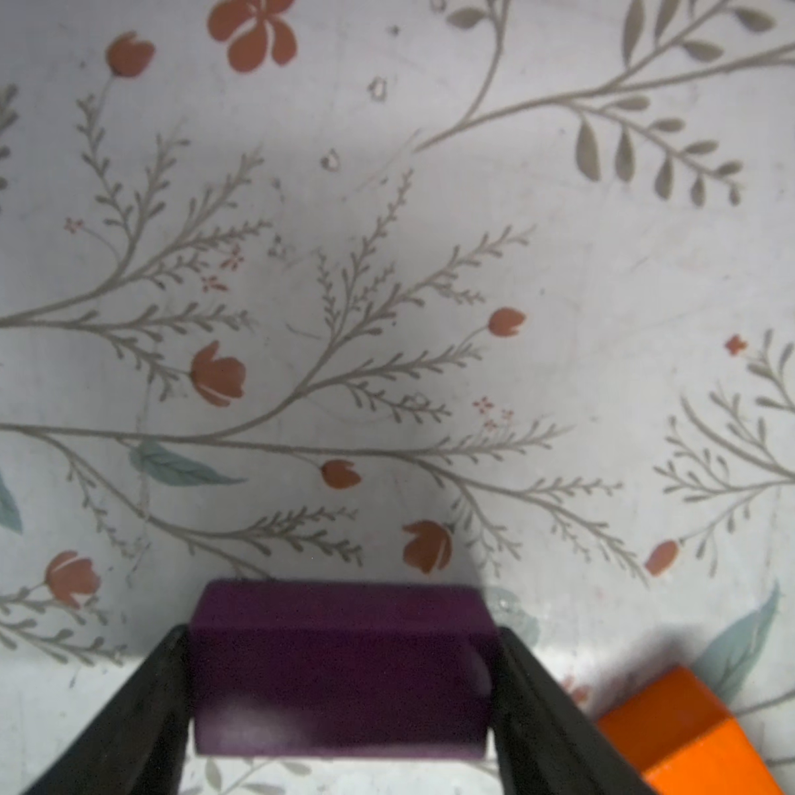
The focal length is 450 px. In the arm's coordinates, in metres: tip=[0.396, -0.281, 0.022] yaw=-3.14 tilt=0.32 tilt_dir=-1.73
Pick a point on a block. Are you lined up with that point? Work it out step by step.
Block: at (342, 680)
Spot straight below the gripper: (343, 650)
Gap right in the picture ≈ -0.001 m
Gap up in the picture ≈ 0.001 m
Picture right, in the arm's axes = (cos(yaw), sin(yaw)) = (cos(-3.14), sin(-3.14)) = (-1.000, -0.002)
Picture up, in the arm's axes = (-sin(yaw), cos(yaw)) = (0.002, -1.000)
Move = gap right × picture right + gap up × picture up = -0.001 × (-1.000, -0.002) + 0.001 × (0.002, -1.000) = (0.001, -0.001) m
Target = tip + move = (0.396, -0.281) + (0.001, -0.001) = (0.397, -0.282) m
Length of the move = √(0.001² + (-0.001)²) = 0.001 m
Lined up (within 0.02 m)? 0.001 < 0.02, so yes
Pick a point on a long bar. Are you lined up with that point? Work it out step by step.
Long bar: at (686, 737)
Spot straight below the gripper: (343, 650)
Gap right in the picture ≈ 0.071 m
Gap up in the picture ≈ -0.015 m
Picture right, in the arm's axes = (cos(yaw), sin(yaw)) = (cos(-3.14), sin(-3.14)) = (-1.000, -0.002)
Picture up, in the arm's axes = (-sin(yaw), cos(yaw)) = (0.002, -1.000)
Move = gap right × picture right + gap up × picture up = 0.071 × (-1.000, -0.002) + (-0.015) × (0.002, -1.000) = (-0.071, 0.015) m
Target = tip + move = (0.396, -0.281) + (-0.071, 0.015) = (0.325, -0.266) m
Length of the move = √((-0.071)² + 0.015²) = 0.073 m
Lined up (within 0.02 m)? 0.073 ≥ 0.02, so no
